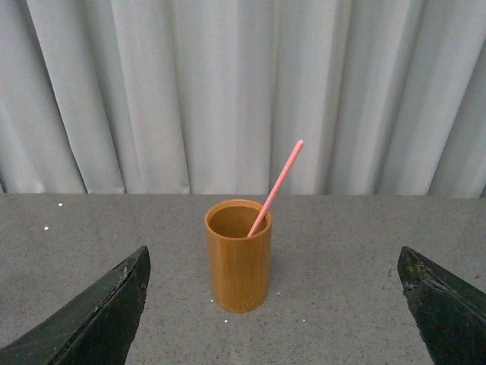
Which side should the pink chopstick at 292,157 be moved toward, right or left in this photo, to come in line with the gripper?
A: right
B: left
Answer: B
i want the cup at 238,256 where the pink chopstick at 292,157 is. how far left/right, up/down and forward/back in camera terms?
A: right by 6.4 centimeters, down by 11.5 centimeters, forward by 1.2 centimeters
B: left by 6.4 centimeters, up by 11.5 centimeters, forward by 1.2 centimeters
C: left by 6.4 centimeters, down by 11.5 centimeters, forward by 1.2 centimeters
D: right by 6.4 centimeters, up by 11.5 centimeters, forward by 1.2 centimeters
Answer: D
